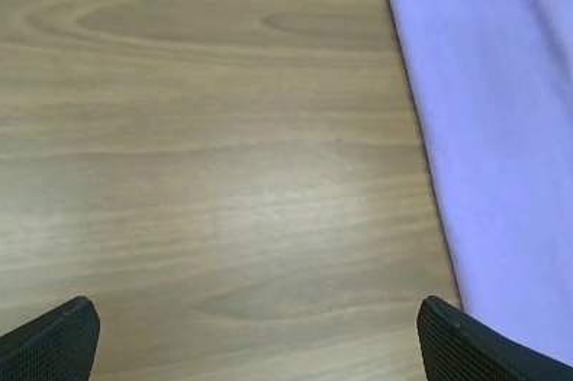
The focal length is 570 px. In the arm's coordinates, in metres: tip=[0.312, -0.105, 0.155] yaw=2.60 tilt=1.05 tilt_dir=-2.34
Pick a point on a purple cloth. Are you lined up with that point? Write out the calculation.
Purple cloth: at (572, 196)
Going straight down, the gripper lands at: (164, 311)
Offset right in the image ≈ 0.263 m
Offset up in the image ≈ 0.074 m
Image right, in the arm's axes = (cos(yaw), sin(yaw)) = (cos(2.60), sin(2.60)) = (-0.857, 0.516)
Image up, in the arm's axes = (-sin(yaw), cos(yaw)) = (-0.516, -0.857)
Move = offset right * image right + offset up * image up = 0.263 * (-0.857, 0.516) + 0.074 * (-0.516, -0.857) = (-0.264, 0.072) m
Goal = tip + move = (0.312, -0.105) + (-0.264, 0.072) = (0.048, -0.033) m
Length of the move = sqrt((-0.264)^2 + 0.072^2) = 0.274 m
Lined up (within 0.02 m)? 0.274 >= 0.02, so no
